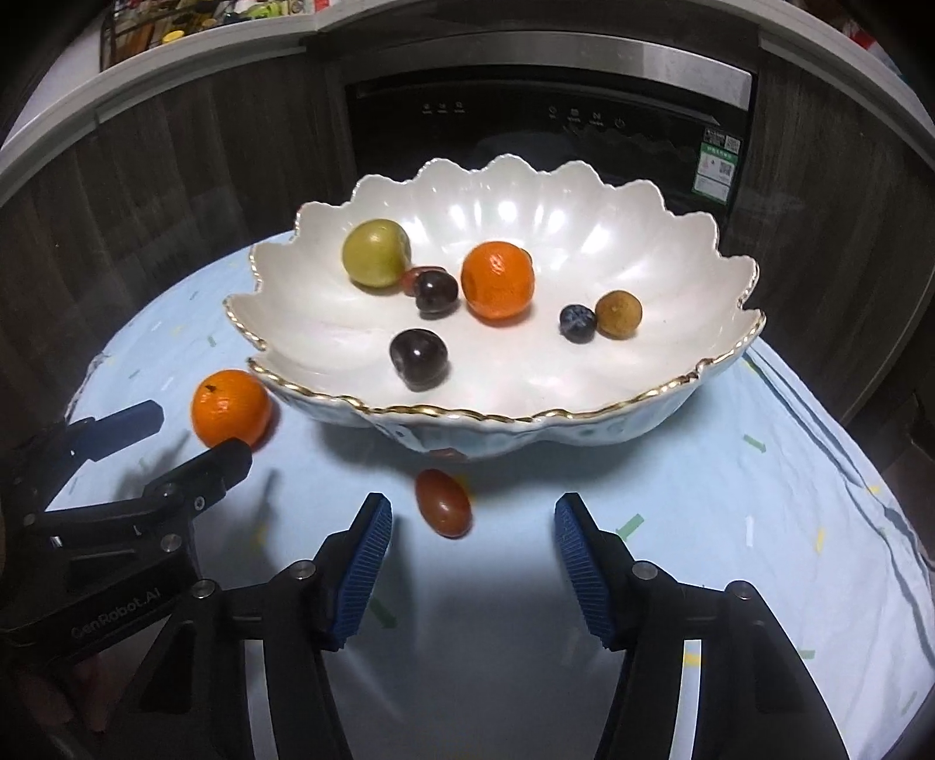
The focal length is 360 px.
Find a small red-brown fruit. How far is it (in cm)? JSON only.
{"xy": [443, 503], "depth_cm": 13.1}
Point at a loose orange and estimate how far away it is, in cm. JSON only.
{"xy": [231, 407], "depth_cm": 14.7}
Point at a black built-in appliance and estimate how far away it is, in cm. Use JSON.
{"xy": [556, 129], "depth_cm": 33.8}
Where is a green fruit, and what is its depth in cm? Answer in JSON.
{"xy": [376, 253], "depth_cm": 20.9}
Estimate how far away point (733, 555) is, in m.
0.114
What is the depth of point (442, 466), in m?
0.155
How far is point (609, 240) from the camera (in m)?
0.237
